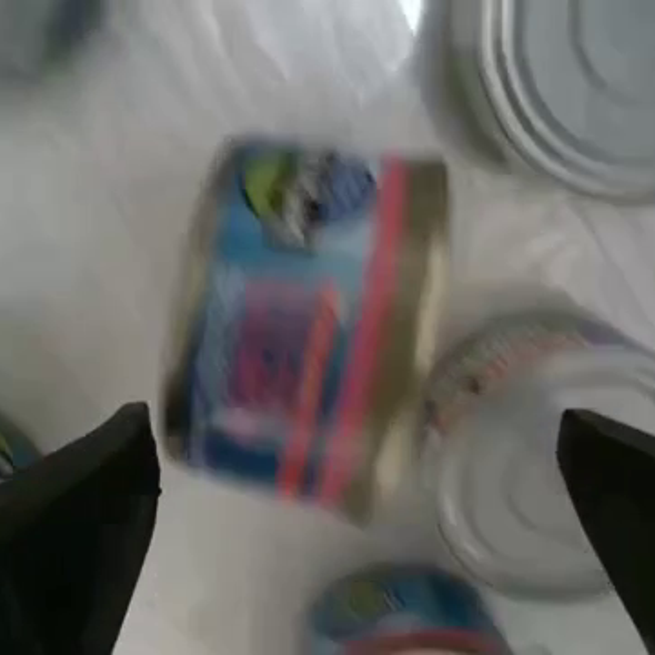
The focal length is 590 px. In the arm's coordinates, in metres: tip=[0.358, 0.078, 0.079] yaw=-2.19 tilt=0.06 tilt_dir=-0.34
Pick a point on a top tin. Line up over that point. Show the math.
Top tin: pixel (634, 93)
Where the gripper would land: (370, 431)
Offset right in the image ≈ 0.064 m
Offset up in the image ≈ 0.062 m
Image right, in the arm's axes = (cos(yaw), sin(yaw)) = (cos(-2.19), sin(-2.19)) = (-0.580, -0.814)
Image up, in the arm's axes = (-sin(yaw), cos(yaw)) = (0.814, -0.580)
Move = offset right × image right + offset up × image up = 0.064 × (-0.580, -0.814) + 0.062 × (0.814, -0.580) = (0.013, -0.088) m
Target = tip + move = (0.358, 0.078) + (0.013, -0.088) = (0.371, -0.010) m
Length of the move = √(0.013² + (-0.088)²) = 0.089 m
Already lined up (within 0.02 m)? 0.089 ≥ 0.02, so no
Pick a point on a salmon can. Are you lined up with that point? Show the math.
Salmon can: pixel (301, 352)
Where the gripper would land: (370, 431)
Offset right in the image ≈ -0.012 m
Offset up in the image ≈ 0.016 m
Image right, in the arm's axes = (cos(yaw), sin(yaw)) = (cos(-2.19), sin(-2.19)) = (-0.580, -0.814)
Image up, in the arm's axes = (-sin(yaw), cos(yaw)) = (0.814, -0.580)
Move = offset right × image right + offset up × image up = -0.012 × (-0.580, -0.814) + 0.016 × (0.814, -0.580) = (0.020, 0.000) m
Target = tip + move = (0.358, 0.078) + (0.020, 0.000) = (0.378, 0.078) m
Length of the move = √(0.020² + 0.000²) = 0.02000 m
Lined up (within 0.02 m)? 0.02000 ≥ 0.02, so no
